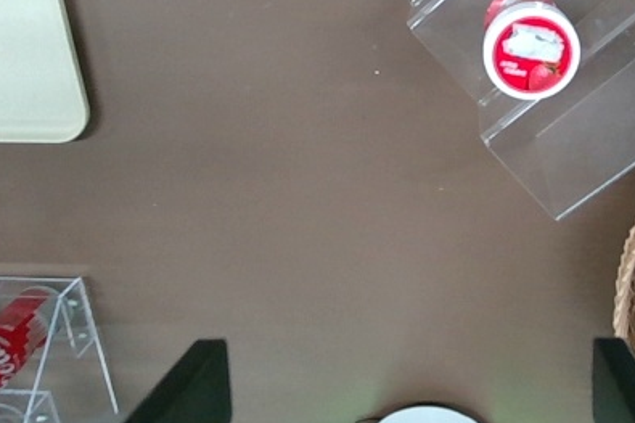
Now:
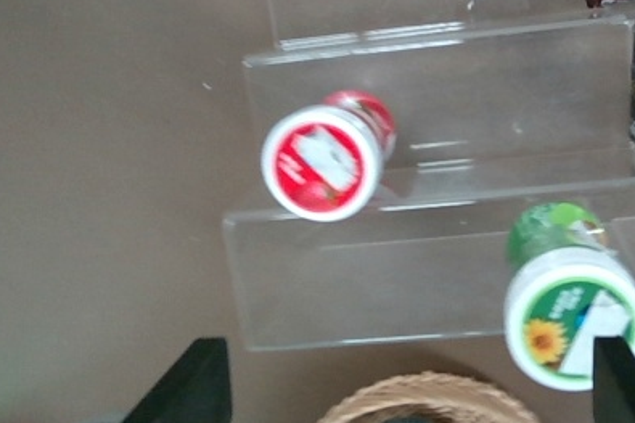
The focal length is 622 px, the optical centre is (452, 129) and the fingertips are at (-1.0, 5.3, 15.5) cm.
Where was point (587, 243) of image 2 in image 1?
out of view
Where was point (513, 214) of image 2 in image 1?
out of view
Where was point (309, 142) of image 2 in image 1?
[514, 40]
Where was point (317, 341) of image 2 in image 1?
[601, 184]
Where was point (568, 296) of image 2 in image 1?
out of view
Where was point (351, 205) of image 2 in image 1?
[571, 65]
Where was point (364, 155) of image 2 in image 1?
[558, 23]
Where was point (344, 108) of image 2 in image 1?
[515, 3]
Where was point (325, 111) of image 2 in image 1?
[507, 13]
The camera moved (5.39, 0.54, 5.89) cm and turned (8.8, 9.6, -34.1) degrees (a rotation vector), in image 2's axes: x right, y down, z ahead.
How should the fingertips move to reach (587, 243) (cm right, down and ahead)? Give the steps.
In image 1: out of view, so can't triangulate
Estimated depth ≈ 26.6 cm
Right of the camera = (x - centre x) * depth / focal length = (587 - 452) * 26.6 / 622 = 5.8 cm
Down from the camera = (y - centre y) * depth / focal length = (243 - 129) * 26.6 / 622 = 4.9 cm
Offset = (right, down, depth) - fingertips = (5.8, 4.9, 26.6) - (-1.0, 5.3, 15.5) = (6.8, -0.4, 11.1) cm
Would closing now pinch that exact spot? no
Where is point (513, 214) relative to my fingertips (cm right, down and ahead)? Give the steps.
In image 1: out of view, so can't triangulate
Estimated depth ≈ 32.4 cm
Right of the camera = (x - centre x) * depth / focal length = (513 - 452) * 32.4 / 622 = 3.2 cm
Down from the camera = (y - centre y) * depth / focal length = (214 - 129) * 32.4 / 622 = 4.4 cm
Offset = (right, down, depth) - fingertips = (3.2, 4.4, 32.4) - (-1.0, 5.3, 15.5) = (4.2, -0.9, 16.9) cm
Would closing now pinch that exact spot? no
